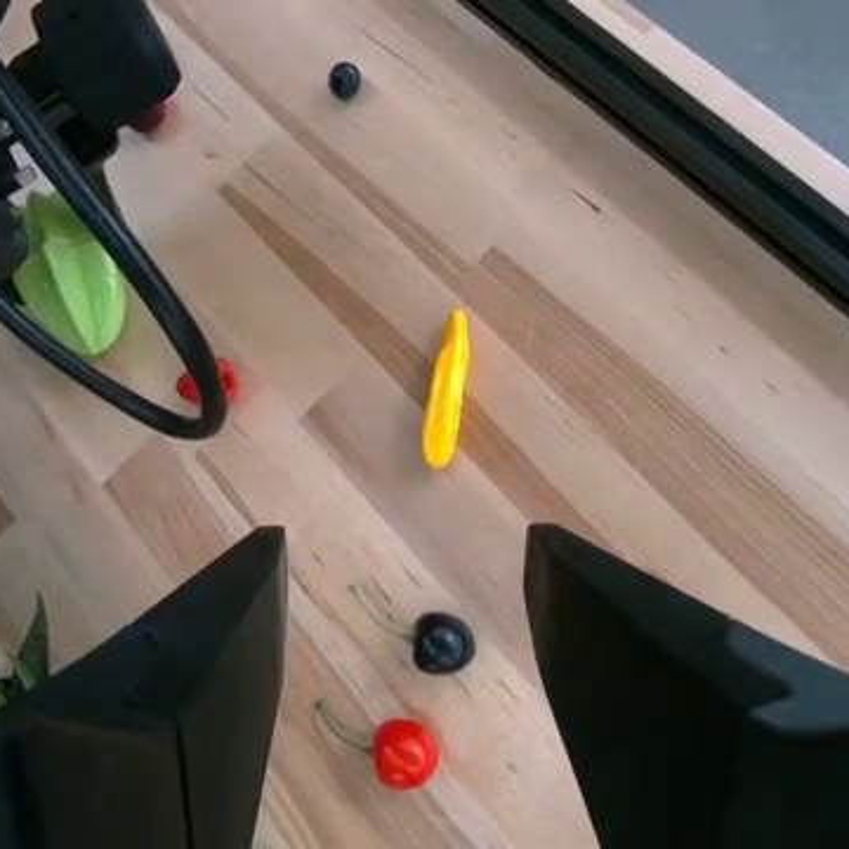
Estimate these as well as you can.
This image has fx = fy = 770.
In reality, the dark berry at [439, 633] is 0.9 inches wide.
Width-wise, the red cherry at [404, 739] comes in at 1.0 inches.
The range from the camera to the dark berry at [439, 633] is 11.4 inches.
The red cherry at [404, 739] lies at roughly 11.6 inches from the camera.
